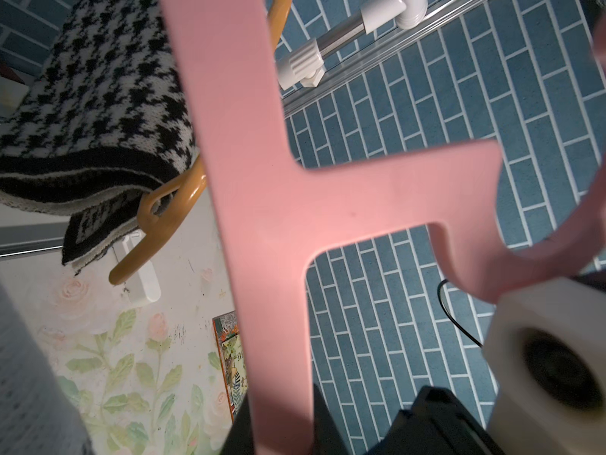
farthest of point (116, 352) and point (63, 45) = point (116, 352)
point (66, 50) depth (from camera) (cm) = 21.8
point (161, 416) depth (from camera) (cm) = 41.1
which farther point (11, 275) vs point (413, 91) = point (413, 91)
